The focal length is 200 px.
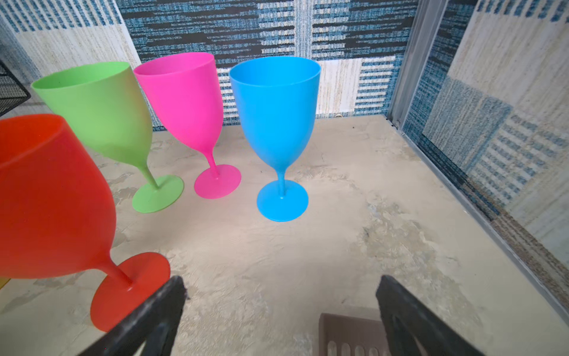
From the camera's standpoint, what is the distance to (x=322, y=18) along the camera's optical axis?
0.385 m

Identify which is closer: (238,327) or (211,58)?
(238,327)

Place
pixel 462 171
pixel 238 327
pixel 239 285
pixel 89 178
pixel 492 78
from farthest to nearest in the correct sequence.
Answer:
pixel 462 171
pixel 492 78
pixel 239 285
pixel 238 327
pixel 89 178

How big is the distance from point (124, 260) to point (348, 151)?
362 mm

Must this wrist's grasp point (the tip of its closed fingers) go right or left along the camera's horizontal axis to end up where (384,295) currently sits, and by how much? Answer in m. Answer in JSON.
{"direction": "right", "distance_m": 0.047}

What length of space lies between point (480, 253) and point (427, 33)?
0.373m

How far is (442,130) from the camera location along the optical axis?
1.232ft

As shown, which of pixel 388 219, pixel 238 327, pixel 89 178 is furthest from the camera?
pixel 388 219

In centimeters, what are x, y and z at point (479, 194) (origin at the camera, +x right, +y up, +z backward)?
(31.1, -2.7, -31.4)

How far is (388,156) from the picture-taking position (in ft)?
1.158

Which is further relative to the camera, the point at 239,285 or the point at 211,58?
the point at 211,58

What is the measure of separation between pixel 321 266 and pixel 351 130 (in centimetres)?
28.9

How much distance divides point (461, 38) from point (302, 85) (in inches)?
13.86

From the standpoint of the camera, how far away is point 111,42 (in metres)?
0.395

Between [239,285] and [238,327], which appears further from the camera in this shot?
[239,285]

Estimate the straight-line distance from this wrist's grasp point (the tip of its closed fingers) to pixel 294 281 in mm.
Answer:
130

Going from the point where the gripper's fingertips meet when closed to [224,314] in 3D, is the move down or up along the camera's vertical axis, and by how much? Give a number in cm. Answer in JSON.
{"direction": "down", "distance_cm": 7.5}

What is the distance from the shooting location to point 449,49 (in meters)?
0.348

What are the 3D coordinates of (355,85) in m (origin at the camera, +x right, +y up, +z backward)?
(0.169, 0.194, -0.459)

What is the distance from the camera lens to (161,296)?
0.079 metres

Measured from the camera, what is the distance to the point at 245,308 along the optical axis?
0.643 feet

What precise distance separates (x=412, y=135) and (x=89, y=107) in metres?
0.552

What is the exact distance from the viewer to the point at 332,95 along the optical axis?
472 millimetres

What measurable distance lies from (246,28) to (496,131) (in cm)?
44.1

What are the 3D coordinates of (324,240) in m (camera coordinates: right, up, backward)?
(0.052, -0.074, -0.243)

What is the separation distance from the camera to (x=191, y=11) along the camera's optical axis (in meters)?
0.371

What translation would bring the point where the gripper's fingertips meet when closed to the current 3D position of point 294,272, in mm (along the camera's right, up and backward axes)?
(16, -48, -124)
